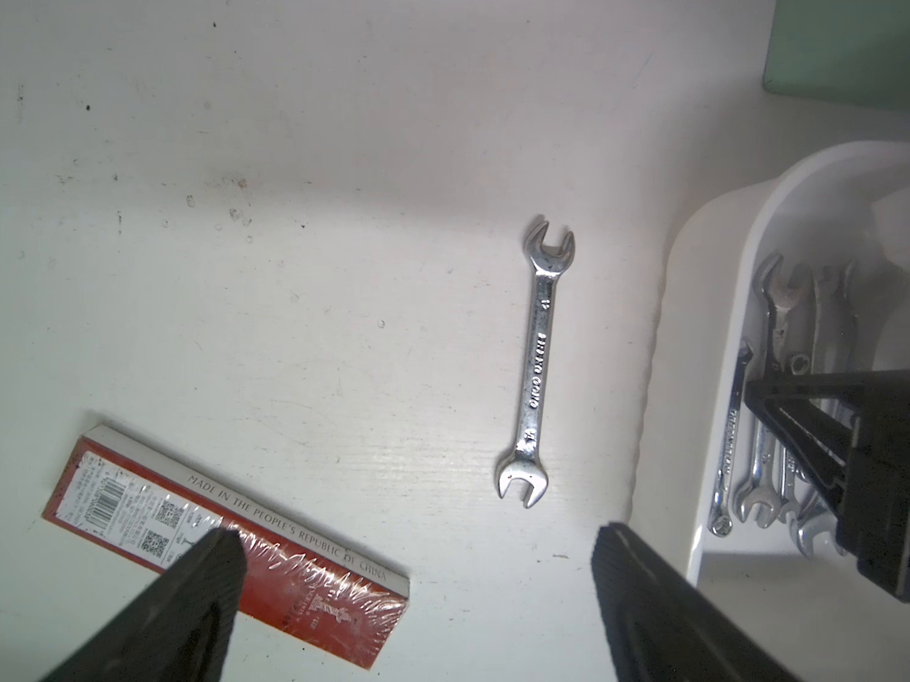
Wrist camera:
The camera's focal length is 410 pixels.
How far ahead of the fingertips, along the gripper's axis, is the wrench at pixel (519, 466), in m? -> 0.108 m or so.
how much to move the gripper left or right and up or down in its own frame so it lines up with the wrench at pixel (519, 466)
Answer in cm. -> Move the gripper 5.5 cm to the right and 8.9 cm down.
